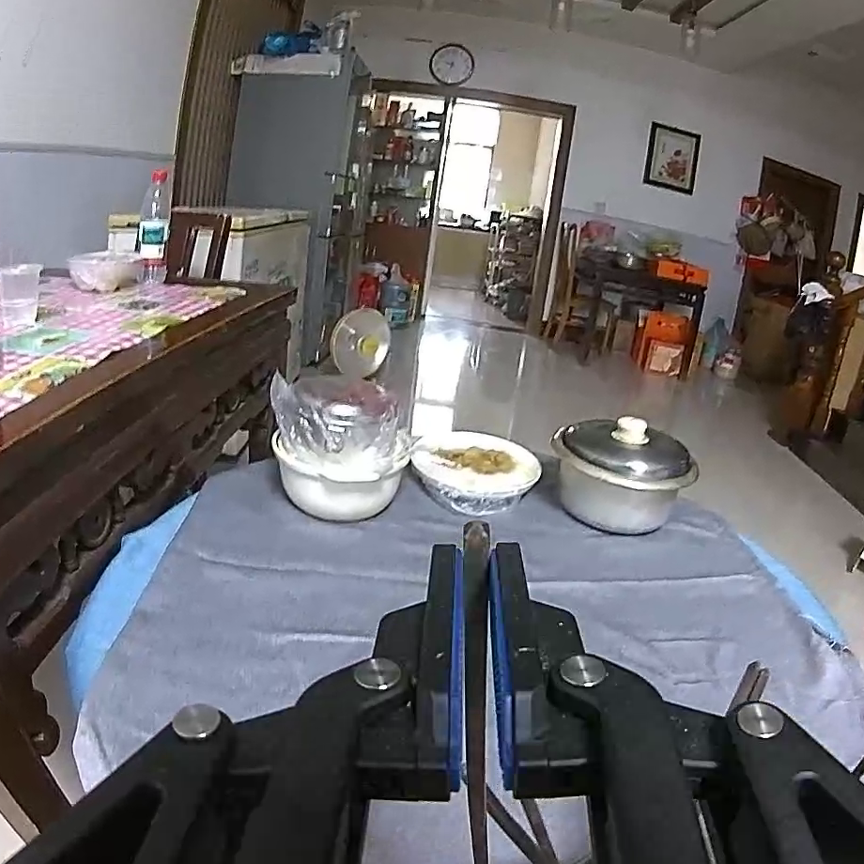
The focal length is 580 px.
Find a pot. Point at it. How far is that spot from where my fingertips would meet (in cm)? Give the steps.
Where the fingertips would meet: at (465, 562), depth ≈ 13.1 cm
Pot: at (625, 472), depth ≈ 74.3 cm
Ahead = object depth - fingertip depth = 74.3 - 13.1 = 61.2 cm
Right of the fingertips ≈ 21.2 cm
Down from the fingertips ≈ 4.6 cm
Distance = √(ahead² + right² + down²) = √(61.2² + 21.2² + 4.6²) = 64.9 cm
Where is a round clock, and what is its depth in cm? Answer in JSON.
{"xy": [454, 61], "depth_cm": 414.1}
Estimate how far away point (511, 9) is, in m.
3.76
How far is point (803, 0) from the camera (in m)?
2.36
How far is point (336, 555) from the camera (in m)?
0.64
